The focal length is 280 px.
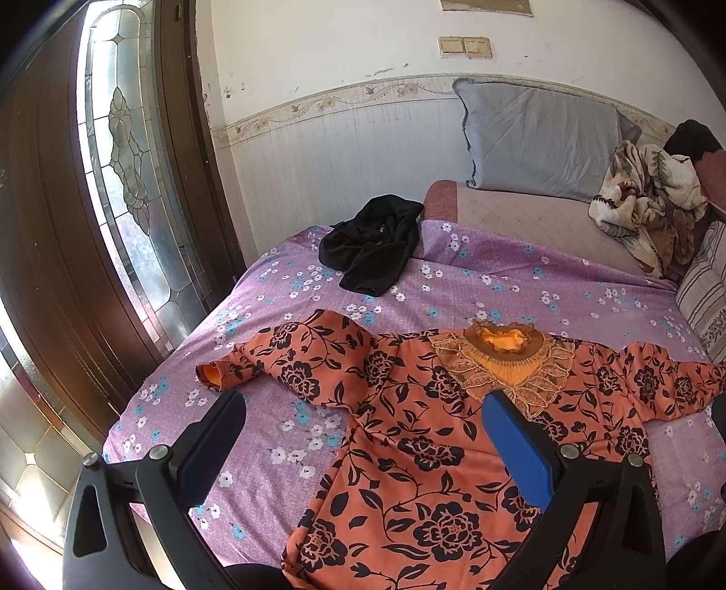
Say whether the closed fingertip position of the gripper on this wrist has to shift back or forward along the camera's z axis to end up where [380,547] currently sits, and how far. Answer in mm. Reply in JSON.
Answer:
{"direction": "forward", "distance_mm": 87}

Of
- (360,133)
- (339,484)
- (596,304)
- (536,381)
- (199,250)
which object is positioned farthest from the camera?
(199,250)

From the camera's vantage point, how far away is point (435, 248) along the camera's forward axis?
69.7 cm

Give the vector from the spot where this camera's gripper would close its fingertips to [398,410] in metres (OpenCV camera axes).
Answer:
(0.052, 0.105, 0.245)

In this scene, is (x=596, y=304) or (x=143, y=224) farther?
(x=143, y=224)

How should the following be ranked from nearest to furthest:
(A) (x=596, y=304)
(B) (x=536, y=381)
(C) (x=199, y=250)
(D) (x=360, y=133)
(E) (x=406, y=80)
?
(B) (x=536, y=381), (A) (x=596, y=304), (E) (x=406, y=80), (D) (x=360, y=133), (C) (x=199, y=250)

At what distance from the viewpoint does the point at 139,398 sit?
0.432 m

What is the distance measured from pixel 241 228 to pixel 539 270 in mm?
1184

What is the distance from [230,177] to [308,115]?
449mm

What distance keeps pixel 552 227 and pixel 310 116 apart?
2.927 feet

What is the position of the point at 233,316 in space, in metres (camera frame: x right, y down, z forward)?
(-0.324, 0.011, 0.652)

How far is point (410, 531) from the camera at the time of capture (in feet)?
0.752

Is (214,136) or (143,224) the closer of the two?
(143,224)

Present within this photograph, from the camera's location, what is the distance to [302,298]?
0.674 meters

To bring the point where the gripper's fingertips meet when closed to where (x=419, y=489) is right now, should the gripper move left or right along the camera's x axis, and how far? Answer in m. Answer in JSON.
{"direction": "right", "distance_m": 0.065}

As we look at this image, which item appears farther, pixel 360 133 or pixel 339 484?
pixel 360 133

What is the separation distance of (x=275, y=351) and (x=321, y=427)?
15.3 centimetres

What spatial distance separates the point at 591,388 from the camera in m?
0.329

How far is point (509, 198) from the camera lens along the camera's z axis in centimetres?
65.1

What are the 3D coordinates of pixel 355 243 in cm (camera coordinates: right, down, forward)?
(-1.5, -17.9, 70.8)

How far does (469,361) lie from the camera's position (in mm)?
439

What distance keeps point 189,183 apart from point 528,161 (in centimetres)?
118.3

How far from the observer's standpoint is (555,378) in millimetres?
370

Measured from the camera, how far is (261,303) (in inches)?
26.89

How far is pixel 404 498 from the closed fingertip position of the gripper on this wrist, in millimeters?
221

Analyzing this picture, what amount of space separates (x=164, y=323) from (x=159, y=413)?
1.904ft

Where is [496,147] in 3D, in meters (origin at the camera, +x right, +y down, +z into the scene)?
(0.384, -0.470, 0.628)
